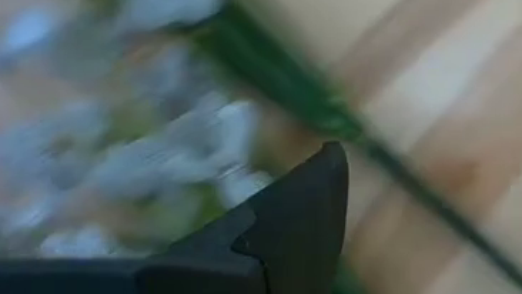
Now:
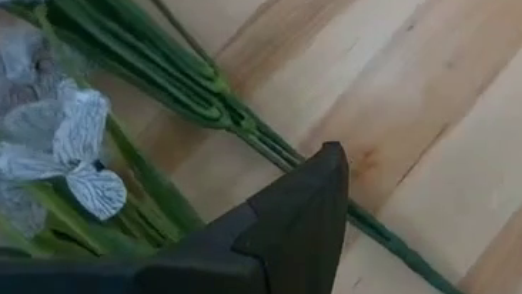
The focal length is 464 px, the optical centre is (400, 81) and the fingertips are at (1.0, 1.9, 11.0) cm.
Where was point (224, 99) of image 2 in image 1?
[342, 113]
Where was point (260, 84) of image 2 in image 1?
[370, 100]
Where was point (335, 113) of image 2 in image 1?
[438, 129]
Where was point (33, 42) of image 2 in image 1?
[187, 60]
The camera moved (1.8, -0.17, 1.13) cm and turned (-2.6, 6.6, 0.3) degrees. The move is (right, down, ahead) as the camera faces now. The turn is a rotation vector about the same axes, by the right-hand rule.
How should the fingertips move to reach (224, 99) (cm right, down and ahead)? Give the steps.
Same point in image 1: (342, 113)
Lens distortion: small
Without the rotation = (342, 113) rotated by (2.6, -6.6, -0.3) degrees = (287, 93)
Disparity in x = 287 − 224 = 63 px
Pixels from centre = 287 − 400 = -113 px
Depth = (focal length × move right − pixels from centre × move ahead) / disparity = (464 × 1.8 − (-113) × 1.13) / 63 = (835.2 − (-127.69)) / 63 = 962.89 / 63 = 15.3 cm
Right of the camera = (x − centre x) × depth / focal length = (224 − 400) × 15.3 / 464 = -5.8 cm
Down from the camera = (y − centre y) × depth / focal length = (99 − 81) × 15.3 / 464 = 0.6 cm
From the fingertips = (right, down, depth) − fingertips = (-5.8, 0.6, 15.3) − (1.0, 1.9, 11.0) = (-6.8, -1.3, 4.3) cm
Between the fingers? no
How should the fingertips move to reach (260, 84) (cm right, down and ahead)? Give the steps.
Same point in image 1: (370, 100)
Lens distortion: small
Without the rotation = (370, 100) rotated by (2.6, -6.6, -0.3) degrees = (316, 79)
Disparity in x = 316 − 260 = 56 px
Pixels from centre = 316 − 400 = -84 px
Depth = (focal length × move right − pixels from centre × move ahead) / disparity = (464 × 1.8 − (-84) × 1.13) / 56 = (835.2 − (-94.92)) / 56 = 930.12 / 56 = 16.6 cm
Right of the camera = (x − centre x) × depth / focal length = (260 − 400) × 16.6 / 464 = -5.0 cm
Down from the camera = (y − centre y) × depth / focal length = (84 − 81) × 16.6 / 464 = 0.1 cm
From the fingertips = (right, down, depth) − fingertips = (-5.0, 0.1, 16.6) − (1.0, 1.9, 11.0) = (-6.0, -1.8, 5.6) cm
Between the fingers? no
